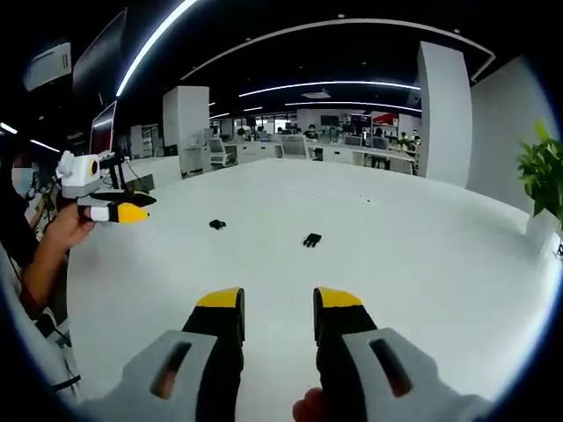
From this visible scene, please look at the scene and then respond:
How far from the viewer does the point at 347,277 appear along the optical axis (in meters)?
0.210

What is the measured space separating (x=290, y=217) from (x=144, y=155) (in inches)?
242.97

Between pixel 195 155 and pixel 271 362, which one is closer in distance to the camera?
pixel 271 362

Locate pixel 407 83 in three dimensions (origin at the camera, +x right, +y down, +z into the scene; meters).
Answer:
(2.952, -2.963, 2.779)

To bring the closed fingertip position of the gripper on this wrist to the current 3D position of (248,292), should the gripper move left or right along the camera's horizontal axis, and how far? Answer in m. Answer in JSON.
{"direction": "left", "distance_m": 0.048}

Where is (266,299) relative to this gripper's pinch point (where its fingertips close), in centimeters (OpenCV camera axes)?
(-2.6, 4.1, 5.5)

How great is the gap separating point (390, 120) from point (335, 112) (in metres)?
1.639

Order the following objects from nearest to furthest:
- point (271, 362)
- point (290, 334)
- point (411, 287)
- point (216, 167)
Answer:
point (271, 362)
point (290, 334)
point (411, 287)
point (216, 167)

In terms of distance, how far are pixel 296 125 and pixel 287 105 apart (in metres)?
0.707

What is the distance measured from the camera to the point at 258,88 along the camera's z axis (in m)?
4.625

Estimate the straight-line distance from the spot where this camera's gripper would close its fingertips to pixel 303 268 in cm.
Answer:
10.5

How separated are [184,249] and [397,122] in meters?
5.700

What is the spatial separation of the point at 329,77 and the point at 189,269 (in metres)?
4.979

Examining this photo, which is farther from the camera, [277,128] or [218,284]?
[277,128]

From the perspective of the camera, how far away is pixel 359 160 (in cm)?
240.4

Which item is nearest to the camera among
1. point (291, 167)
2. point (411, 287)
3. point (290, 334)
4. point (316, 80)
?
point (290, 334)

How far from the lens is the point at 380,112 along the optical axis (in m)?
4.191

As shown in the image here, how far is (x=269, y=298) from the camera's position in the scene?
18.5 centimetres

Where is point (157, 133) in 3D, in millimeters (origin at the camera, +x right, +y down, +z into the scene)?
(-3846, -2388, 4455)

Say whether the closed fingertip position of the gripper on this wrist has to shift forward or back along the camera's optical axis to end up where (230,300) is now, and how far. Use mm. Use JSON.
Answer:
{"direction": "back", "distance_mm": 37}

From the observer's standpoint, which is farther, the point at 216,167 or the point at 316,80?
the point at 316,80

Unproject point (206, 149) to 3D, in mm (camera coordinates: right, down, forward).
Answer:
(-1638, -1321, 3692)

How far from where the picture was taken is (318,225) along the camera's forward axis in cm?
33.7

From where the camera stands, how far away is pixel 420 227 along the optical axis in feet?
1.020

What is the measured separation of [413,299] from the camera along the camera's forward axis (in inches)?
6.22

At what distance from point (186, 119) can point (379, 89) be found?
205.01 inches

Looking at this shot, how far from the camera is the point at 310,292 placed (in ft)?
0.626
